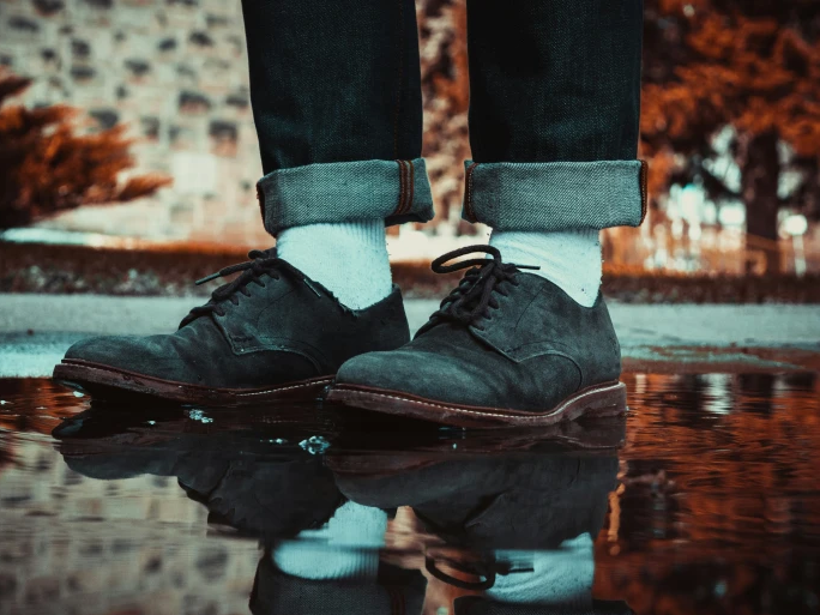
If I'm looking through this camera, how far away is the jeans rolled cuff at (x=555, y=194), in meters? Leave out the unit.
1.426
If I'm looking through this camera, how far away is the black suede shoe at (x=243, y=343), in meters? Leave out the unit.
1.468
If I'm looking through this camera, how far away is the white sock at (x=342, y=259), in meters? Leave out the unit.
1.527
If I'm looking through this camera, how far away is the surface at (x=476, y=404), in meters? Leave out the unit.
1.304
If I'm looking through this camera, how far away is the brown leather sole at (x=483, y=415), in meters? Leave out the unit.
1.312
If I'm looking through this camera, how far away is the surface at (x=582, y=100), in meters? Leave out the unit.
1.415
